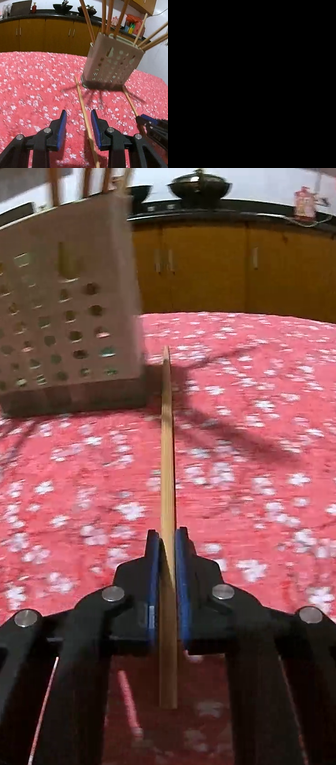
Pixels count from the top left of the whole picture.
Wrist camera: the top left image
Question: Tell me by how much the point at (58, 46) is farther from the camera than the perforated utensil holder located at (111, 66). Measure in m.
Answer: From the camera, the point at (58, 46) is more distant than the perforated utensil holder located at (111, 66) by 1.058 metres.

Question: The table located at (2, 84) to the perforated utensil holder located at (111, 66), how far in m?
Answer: The table located at (2, 84) and the perforated utensil holder located at (111, 66) sit about 0.281 metres from each other.

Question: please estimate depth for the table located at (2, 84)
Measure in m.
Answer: The table located at (2, 84) lies at roughly 0.176 metres from the camera.

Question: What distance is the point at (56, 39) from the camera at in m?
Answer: Looking through the camera, the point at (56, 39) is about 1.178 metres away.

